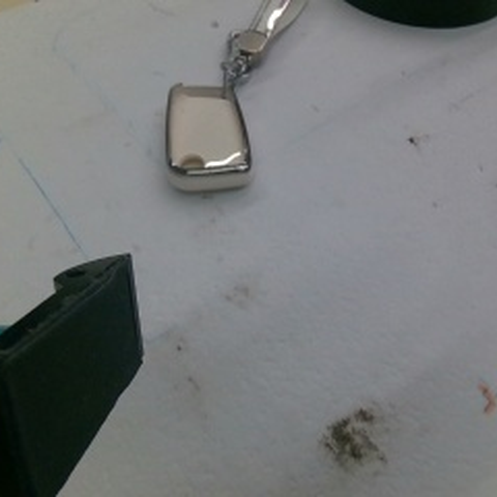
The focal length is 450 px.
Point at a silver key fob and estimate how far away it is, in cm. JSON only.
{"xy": [210, 148], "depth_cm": 22.0}
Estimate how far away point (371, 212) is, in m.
0.218
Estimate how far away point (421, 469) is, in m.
0.159
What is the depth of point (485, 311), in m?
0.192
